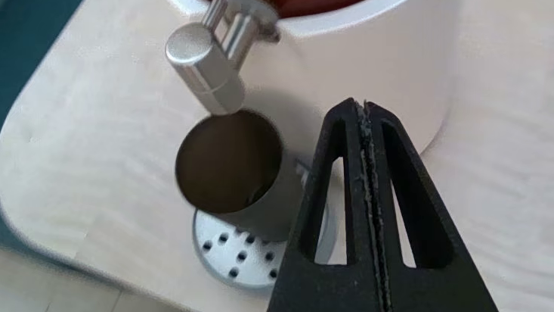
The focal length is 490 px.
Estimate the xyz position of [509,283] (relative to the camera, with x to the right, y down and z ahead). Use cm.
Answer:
(18.3, 10.0, 37.2)

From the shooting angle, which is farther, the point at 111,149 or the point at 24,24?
the point at 24,24

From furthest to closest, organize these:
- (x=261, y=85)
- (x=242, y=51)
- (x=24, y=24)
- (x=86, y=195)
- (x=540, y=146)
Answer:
(x=24, y=24) → (x=86, y=195) → (x=540, y=146) → (x=261, y=85) → (x=242, y=51)

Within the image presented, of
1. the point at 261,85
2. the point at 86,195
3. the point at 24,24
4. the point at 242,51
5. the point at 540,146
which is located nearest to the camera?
the point at 242,51

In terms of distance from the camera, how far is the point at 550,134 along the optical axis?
16.46 inches

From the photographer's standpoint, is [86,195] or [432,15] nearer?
[432,15]

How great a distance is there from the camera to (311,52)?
274 mm

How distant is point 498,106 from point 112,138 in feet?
1.34

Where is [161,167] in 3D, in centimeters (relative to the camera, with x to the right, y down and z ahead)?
(-11.9, 1.1, 51.9)

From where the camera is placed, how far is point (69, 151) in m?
0.57

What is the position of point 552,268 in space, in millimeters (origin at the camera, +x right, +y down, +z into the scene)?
(215, 88, 367)

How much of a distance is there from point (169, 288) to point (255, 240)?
108 millimetres

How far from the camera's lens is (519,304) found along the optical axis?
0.36 metres

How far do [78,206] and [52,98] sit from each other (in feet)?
0.52

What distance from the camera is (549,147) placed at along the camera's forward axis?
1.355 ft

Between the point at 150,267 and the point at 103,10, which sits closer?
the point at 150,267

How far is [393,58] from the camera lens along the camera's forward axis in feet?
0.97

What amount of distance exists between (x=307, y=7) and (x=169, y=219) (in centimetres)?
29.8

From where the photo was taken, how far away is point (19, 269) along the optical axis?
143.5cm

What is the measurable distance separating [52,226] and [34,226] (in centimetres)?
2.3

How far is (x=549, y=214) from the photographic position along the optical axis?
0.38 m

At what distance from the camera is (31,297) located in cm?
138.8

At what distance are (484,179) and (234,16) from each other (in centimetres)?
28.2
